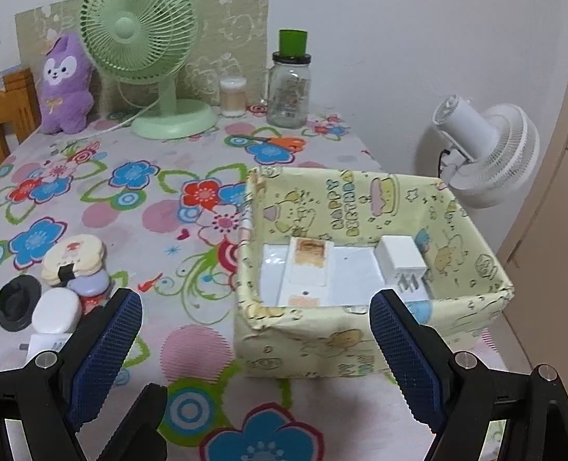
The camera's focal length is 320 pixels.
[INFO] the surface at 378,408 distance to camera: 21.8 centimeters.
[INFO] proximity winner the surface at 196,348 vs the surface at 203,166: The surface at 196,348.
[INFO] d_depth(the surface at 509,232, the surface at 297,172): 82.2 centimeters.
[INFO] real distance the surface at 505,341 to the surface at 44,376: 145.8 centimeters.
